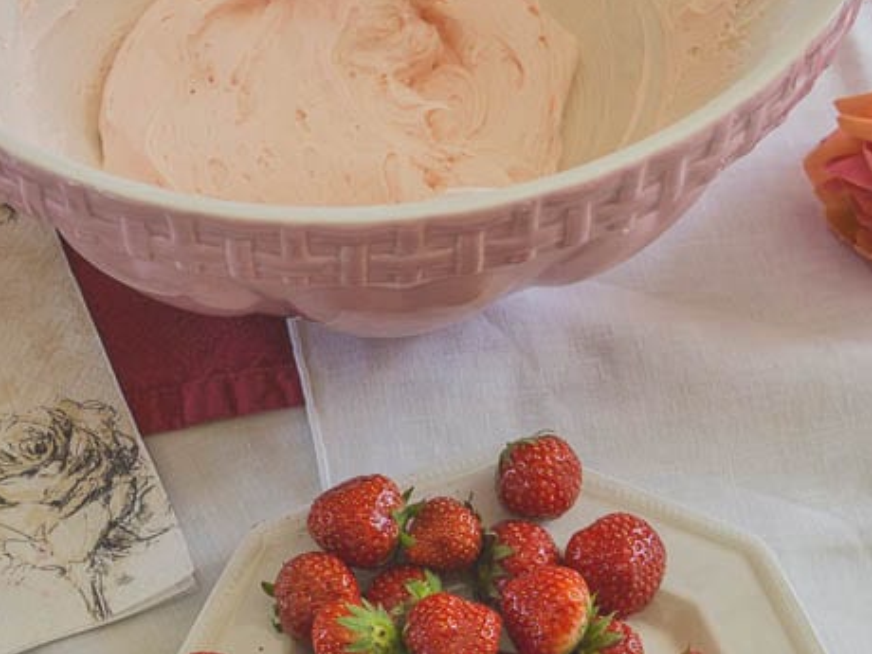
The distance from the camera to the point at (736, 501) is 64 cm.
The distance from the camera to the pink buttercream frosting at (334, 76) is 66 cm.
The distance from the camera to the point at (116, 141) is 65 cm.
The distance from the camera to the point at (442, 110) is 66 cm.
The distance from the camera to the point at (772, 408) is 65 cm.
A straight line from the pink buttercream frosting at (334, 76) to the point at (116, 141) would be 7 cm long.
